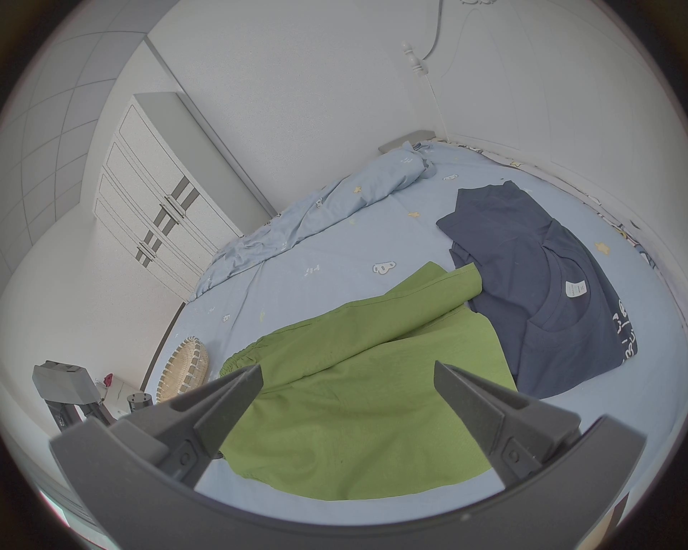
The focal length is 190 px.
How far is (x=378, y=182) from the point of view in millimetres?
634

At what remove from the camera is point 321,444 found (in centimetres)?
20.8

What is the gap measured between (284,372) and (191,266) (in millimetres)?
1925

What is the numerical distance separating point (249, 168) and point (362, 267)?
1644 mm

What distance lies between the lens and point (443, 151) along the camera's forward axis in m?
0.683

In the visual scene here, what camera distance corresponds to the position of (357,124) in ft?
4.006

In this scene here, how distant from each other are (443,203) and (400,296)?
0.330 m

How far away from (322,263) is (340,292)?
0.492 feet

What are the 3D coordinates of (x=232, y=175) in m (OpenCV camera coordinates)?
(-0.998, -0.901, 1.391)

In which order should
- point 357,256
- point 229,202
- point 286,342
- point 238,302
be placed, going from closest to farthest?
point 286,342 < point 357,256 < point 238,302 < point 229,202

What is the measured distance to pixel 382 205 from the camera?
0.608 m

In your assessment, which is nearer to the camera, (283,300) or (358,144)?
(283,300)

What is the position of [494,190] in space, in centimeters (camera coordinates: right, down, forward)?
(39.1, -22.1, 37.0)

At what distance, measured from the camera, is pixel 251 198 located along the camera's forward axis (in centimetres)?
155.4

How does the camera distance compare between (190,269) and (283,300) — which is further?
(190,269)

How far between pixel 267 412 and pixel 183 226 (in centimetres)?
169.8

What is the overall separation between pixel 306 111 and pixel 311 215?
1.137m

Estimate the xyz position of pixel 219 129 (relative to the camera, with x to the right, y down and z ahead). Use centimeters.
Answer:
(-106.9, -126.7, 116.0)

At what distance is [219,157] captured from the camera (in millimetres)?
1276

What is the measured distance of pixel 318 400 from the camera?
25.3 centimetres

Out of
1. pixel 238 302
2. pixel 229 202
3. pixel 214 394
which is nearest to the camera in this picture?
pixel 214 394

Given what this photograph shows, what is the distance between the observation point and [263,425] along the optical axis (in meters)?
0.252

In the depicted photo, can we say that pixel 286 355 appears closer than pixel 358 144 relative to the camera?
Yes
